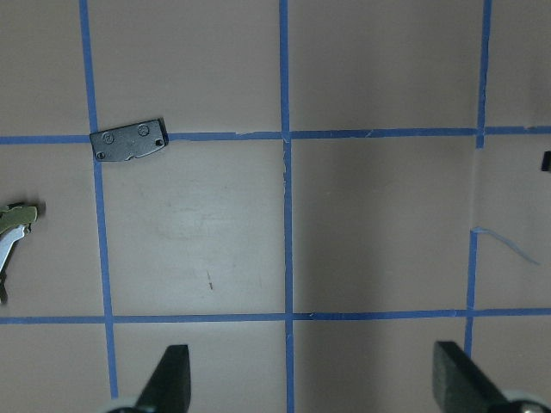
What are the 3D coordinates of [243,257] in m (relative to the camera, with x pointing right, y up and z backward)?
(-0.045, -0.065, -0.523)

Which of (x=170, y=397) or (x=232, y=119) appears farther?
(x=232, y=119)

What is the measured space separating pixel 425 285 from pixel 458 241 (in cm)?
7.1

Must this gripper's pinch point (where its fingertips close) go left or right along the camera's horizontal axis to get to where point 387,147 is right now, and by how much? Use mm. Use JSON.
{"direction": "right", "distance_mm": 126}

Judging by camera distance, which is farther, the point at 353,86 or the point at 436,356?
the point at 353,86

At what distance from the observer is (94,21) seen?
18.88 inches

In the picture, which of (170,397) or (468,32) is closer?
(170,397)

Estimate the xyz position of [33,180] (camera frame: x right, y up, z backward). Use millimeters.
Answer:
(-312, 36, -508)

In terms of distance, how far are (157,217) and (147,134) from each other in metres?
0.105

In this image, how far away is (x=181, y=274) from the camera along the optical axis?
1.728ft

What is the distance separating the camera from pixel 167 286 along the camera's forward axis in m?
0.529

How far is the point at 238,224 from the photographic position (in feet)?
1.695

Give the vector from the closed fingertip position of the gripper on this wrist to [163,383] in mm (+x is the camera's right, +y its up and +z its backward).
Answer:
(-46, 6, 42)

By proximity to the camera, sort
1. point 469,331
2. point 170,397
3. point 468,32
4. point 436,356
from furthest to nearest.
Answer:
point 469,331 > point 468,32 > point 436,356 > point 170,397

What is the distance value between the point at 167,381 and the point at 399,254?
1.463 feet

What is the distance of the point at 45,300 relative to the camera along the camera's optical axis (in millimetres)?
532

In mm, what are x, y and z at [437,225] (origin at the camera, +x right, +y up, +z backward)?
(207, -23, -516)

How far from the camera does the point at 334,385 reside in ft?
1.802

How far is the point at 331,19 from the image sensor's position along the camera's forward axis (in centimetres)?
47.9

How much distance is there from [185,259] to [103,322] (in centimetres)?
14.3

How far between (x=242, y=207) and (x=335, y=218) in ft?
0.396

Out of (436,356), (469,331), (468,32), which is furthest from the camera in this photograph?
(469,331)

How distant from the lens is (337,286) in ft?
1.734

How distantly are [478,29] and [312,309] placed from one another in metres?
0.405

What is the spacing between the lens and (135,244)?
52.1cm

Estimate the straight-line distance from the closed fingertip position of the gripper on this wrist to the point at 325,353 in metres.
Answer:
0.410

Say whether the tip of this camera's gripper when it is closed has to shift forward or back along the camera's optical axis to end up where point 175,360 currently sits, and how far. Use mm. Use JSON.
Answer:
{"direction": "back", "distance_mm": 29}
